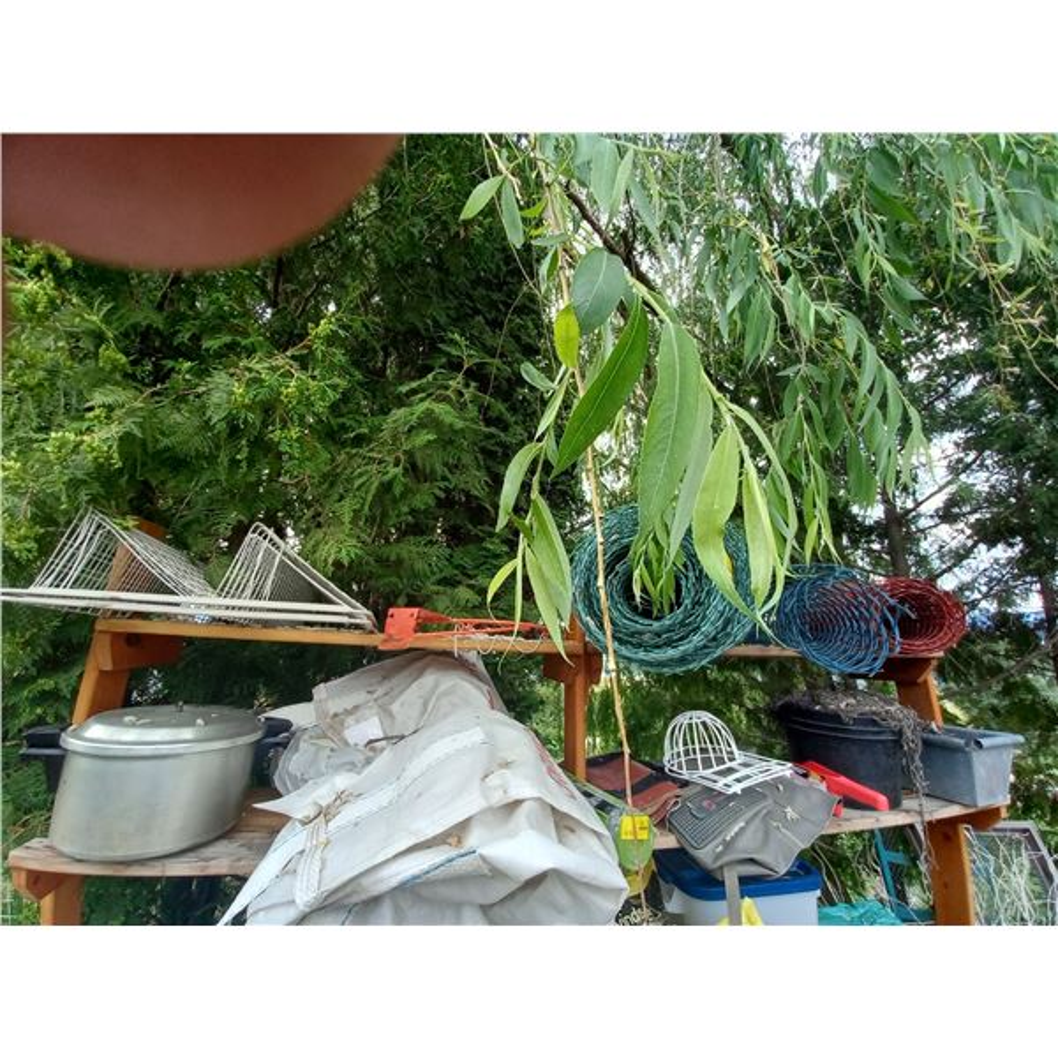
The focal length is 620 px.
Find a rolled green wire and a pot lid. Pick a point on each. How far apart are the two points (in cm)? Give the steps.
Rolled green wire: pixel (637, 621), depth: about 102.7 cm
Pot lid: pixel (163, 730), depth: about 94.3 cm
Gap in the image plane: about 74.7 cm
Depth gap = 102.7 - 94.3 = 8.4 cm
Distance = sqrt(gap in the image plane^2 + depth gap^2) = sqrt(74.7^2 + 8.4^2) = 75.2 cm
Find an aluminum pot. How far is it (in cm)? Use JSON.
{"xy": [152, 780], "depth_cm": 93.0}
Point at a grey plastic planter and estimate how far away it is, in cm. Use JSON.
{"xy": [968, 764], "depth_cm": 131.9}
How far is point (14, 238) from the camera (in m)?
0.964
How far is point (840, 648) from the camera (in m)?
1.227
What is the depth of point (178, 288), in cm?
122.9
